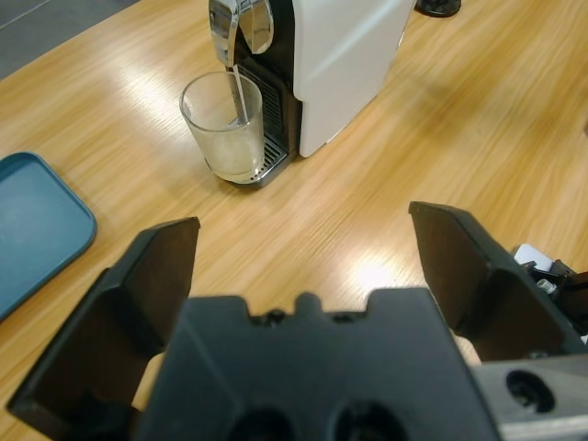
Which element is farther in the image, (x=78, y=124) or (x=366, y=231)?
(x=78, y=124)

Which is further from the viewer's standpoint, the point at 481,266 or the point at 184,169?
the point at 184,169

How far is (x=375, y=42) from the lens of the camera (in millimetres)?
286

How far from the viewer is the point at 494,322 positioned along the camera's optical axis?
0.08 metres

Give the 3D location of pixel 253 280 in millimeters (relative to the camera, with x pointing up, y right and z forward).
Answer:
(-47, -52, 299)

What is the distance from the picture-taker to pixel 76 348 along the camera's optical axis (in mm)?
61

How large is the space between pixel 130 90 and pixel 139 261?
0.42 m

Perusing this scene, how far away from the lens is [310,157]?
36.2cm

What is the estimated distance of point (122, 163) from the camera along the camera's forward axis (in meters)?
0.34

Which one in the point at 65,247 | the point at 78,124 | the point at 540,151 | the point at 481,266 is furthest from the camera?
the point at 540,151

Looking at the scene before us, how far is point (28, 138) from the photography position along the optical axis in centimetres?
34.2

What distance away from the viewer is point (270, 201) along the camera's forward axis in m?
0.34

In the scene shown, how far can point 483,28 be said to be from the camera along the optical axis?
488 mm

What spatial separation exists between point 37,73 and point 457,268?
582 mm

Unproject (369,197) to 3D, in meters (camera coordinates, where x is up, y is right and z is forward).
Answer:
(0.051, 0.088, 0.346)

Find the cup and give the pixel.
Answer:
(222, 127)

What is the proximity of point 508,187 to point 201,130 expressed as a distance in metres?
0.39

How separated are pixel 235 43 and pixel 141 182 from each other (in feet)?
0.66
